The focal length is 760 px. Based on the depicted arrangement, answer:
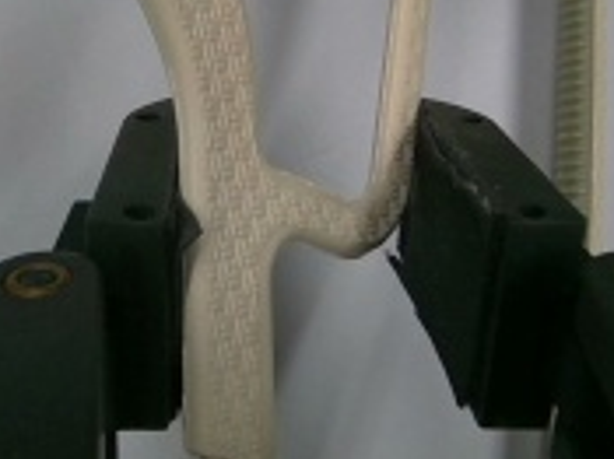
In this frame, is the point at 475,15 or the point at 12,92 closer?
the point at 12,92

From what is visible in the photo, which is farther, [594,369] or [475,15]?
[475,15]

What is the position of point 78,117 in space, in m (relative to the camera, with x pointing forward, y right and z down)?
(0.131, -0.040, -0.020)

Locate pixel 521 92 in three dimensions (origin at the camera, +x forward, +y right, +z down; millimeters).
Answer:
(150, 42, -27)

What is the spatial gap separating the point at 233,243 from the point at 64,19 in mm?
71

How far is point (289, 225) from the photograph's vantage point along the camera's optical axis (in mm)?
90

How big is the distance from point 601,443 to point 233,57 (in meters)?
0.05

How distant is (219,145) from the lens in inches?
3.35

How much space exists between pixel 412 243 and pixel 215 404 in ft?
0.11

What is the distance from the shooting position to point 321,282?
5.35 inches

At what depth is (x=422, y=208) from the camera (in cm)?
9.7

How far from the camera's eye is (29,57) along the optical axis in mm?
130

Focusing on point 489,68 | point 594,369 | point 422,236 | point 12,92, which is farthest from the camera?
point 489,68

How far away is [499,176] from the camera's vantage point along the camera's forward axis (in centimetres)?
8.6

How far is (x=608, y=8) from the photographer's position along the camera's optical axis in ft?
0.52

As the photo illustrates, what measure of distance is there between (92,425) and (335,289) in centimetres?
8.3

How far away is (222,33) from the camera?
0.271 ft

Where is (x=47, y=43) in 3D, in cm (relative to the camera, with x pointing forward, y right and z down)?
(13.1, -4.7, -3.3)

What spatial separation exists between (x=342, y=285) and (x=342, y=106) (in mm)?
33

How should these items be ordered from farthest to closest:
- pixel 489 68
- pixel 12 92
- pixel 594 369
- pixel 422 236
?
pixel 489 68
pixel 12 92
pixel 422 236
pixel 594 369

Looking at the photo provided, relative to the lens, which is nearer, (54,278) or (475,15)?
(54,278)

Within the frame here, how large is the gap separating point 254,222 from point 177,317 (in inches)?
0.54

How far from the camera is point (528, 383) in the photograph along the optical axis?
8.4 cm
